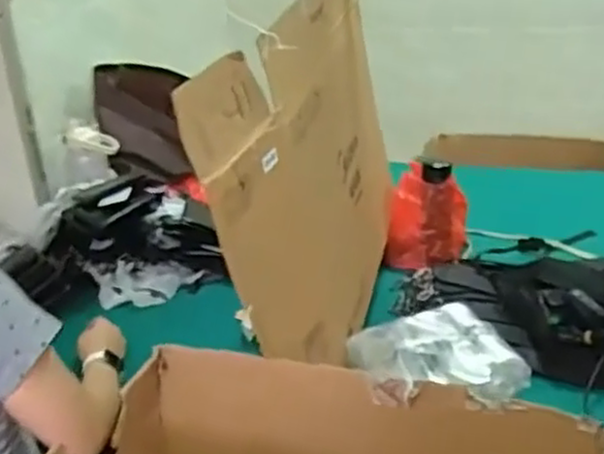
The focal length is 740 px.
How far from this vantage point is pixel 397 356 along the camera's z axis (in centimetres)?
112.7

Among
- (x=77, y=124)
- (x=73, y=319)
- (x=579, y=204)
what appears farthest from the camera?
(x=579, y=204)

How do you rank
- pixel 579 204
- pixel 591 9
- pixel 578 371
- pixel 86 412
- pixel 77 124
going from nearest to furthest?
pixel 86 412
pixel 578 371
pixel 77 124
pixel 579 204
pixel 591 9

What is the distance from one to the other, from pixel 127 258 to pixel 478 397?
913mm

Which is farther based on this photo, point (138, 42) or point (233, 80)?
point (138, 42)

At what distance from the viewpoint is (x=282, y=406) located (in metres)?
1.13

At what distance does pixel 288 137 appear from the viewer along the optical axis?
1.03 metres

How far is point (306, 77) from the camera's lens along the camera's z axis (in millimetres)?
1105

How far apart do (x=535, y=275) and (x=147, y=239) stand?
79.7cm

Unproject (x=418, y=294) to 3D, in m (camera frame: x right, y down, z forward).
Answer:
(0.219, 0.127, 1.396)

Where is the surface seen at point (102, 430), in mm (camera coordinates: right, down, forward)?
(-288, 293, 1071)

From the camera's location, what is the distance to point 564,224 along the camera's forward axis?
2.38 meters

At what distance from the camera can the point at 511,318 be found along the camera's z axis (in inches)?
52.63

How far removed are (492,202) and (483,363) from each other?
1.46 meters

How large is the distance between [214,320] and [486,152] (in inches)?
52.10

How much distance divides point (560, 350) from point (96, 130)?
120.2 cm

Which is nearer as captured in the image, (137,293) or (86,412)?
(86,412)

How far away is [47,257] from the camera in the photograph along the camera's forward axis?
1.55 meters

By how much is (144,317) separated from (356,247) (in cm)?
47.6

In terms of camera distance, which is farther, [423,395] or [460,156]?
[460,156]

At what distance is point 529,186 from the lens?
2419 mm

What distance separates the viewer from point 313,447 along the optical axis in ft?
3.72

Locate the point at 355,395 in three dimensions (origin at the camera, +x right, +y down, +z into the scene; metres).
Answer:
(0.079, 0.250, 1.102)
